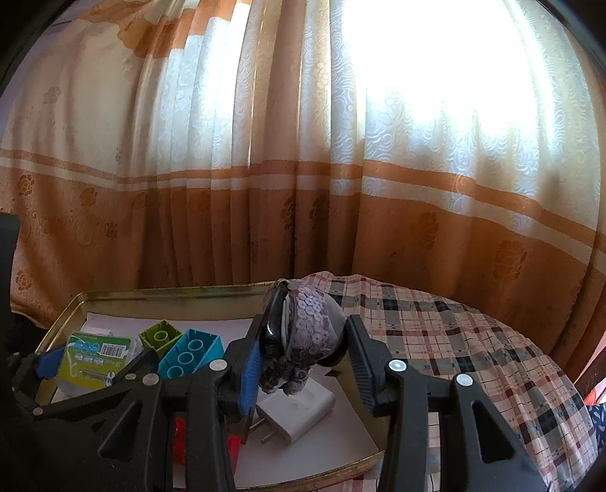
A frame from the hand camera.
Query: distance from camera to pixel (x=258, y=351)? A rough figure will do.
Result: The depth is 9 cm.
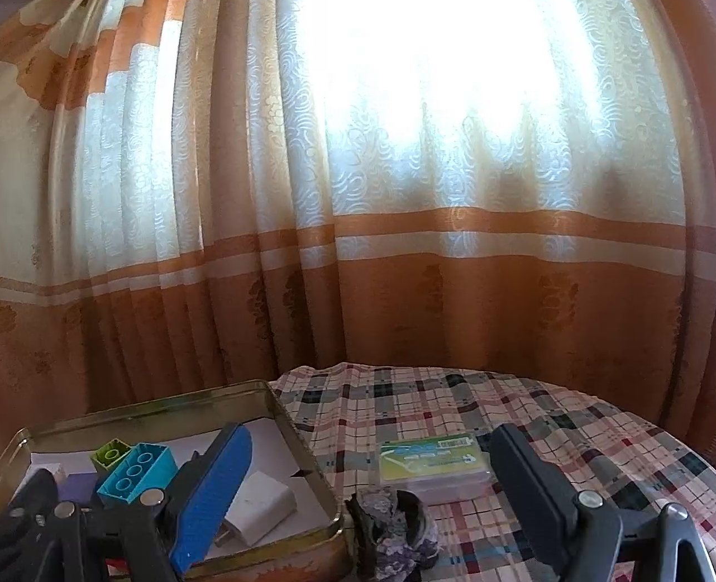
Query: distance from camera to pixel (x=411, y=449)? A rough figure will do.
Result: The depth is 23 cm.
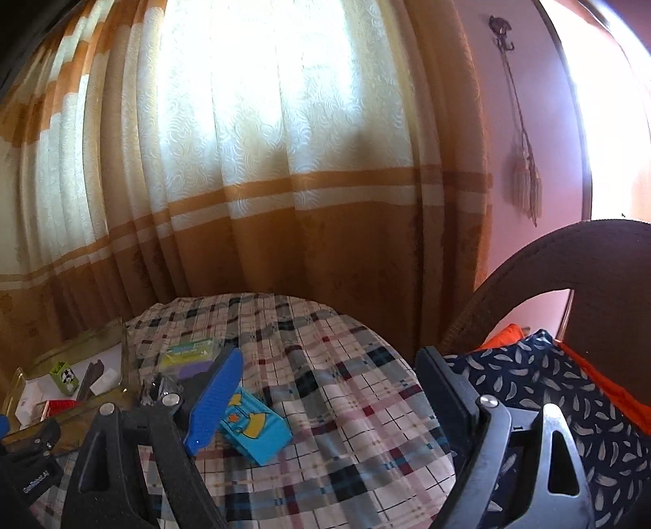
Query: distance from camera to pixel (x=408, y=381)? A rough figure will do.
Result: The depth is 21 cm.
